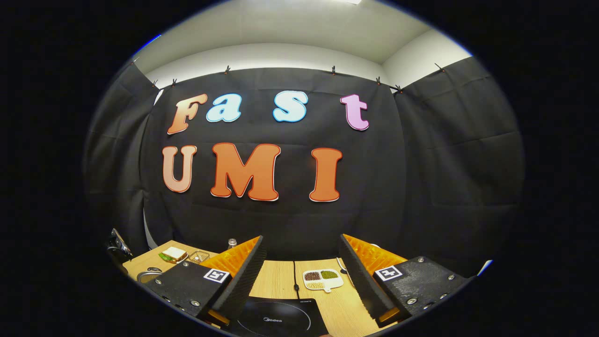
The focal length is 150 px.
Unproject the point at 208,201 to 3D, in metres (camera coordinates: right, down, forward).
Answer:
(-0.436, 0.160, 0.594)

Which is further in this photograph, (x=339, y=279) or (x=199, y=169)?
(x=199, y=169)

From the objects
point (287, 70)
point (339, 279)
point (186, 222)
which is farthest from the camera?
point (287, 70)

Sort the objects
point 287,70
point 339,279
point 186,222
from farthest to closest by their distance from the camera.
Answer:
point 287,70 → point 186,222 → point 339,279

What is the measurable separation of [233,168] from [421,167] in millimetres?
968

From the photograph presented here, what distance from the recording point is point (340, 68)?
122.1cm

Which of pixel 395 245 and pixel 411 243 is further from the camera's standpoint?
pixel 395 245

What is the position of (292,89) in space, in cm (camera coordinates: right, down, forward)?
(-4.2, -48.0, 66.8)

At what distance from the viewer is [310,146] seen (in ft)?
2.12

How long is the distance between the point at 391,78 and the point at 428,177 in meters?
1.54

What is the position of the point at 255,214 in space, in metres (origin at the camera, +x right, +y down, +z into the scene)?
(-0.201, 0.215, 0.623)

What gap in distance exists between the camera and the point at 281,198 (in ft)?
2.08

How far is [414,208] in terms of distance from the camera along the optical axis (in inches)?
25.21

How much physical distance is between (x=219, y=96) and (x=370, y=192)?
98.0 centimetres

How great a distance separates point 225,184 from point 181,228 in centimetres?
44.8

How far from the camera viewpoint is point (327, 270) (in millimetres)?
499

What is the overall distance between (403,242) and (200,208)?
114.1 centimetres

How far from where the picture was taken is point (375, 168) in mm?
690

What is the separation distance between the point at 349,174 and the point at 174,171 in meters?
0.89

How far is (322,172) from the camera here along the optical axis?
0.65m

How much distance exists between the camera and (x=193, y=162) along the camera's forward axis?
23.02 inches

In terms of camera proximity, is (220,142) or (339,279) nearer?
(339,279)

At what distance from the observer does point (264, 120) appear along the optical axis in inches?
24.87
